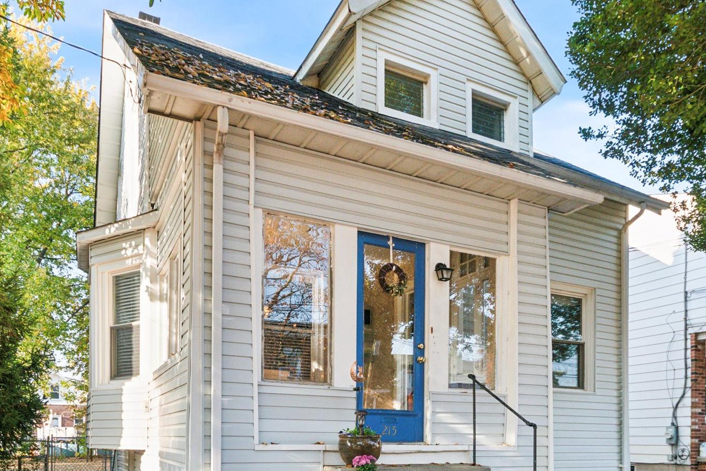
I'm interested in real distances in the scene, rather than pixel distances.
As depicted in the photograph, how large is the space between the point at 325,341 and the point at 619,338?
230 inches

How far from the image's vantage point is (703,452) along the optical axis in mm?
11853

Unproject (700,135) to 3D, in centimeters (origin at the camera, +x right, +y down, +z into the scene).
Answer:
(455, -130, 859)

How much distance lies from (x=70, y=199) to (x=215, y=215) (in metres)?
19.3

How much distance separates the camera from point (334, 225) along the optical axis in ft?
22.4

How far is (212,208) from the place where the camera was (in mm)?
6108

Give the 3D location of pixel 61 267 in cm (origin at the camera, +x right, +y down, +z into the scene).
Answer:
(-979, 108, 2279)

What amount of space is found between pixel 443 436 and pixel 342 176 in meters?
2.97

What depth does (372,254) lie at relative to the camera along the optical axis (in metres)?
7.12

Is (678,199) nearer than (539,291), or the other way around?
(539,291)

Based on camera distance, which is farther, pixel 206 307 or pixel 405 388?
pixel 405 388

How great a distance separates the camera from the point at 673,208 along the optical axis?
956cm

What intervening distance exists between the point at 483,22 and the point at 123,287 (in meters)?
6.75

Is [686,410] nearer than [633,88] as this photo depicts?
No

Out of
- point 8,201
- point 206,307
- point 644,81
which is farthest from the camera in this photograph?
point 8,201

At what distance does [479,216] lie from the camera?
25.6 ft

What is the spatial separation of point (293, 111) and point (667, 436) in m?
10.2

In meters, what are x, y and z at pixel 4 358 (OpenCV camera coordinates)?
(-6.09, 2.15, 11.86)

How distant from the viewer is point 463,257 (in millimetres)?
7714

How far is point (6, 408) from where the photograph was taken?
39.0 feet

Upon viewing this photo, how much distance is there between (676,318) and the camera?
12994mm

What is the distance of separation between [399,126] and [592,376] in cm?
513

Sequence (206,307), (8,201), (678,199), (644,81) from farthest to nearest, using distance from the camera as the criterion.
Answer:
(8,201)
(678,199)
(644,81)
(206,307)
